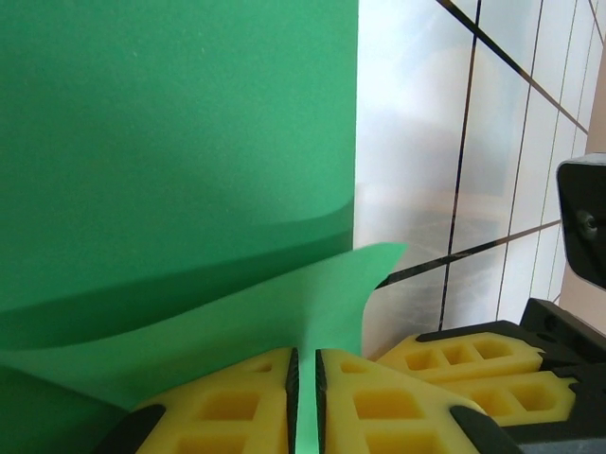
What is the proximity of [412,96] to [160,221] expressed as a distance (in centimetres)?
9.8

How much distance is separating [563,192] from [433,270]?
0.058 m

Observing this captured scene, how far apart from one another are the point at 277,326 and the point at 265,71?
0.057 m

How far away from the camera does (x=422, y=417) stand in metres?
0.061

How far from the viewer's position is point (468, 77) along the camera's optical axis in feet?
0.524

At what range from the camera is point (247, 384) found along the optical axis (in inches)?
2.80

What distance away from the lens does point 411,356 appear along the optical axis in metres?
0.128

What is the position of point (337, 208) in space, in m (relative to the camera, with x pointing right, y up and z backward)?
(0.010, 0.006, -0.104)

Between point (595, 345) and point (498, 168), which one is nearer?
point (595, 345)

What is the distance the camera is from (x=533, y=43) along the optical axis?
8.79 inches

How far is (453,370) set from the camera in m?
0.115

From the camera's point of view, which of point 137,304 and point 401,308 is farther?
point 401,308

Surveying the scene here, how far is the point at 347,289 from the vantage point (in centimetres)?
10.4

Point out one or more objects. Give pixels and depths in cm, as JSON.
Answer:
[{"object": "folded green paper", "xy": [170, 142], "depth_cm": 6.6}]

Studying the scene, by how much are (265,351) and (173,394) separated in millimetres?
25

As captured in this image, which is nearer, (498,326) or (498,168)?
(498,326)

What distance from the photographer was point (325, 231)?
0.101 meters

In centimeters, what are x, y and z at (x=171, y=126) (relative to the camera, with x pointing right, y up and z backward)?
(-2.3, 1.8, -6.5)
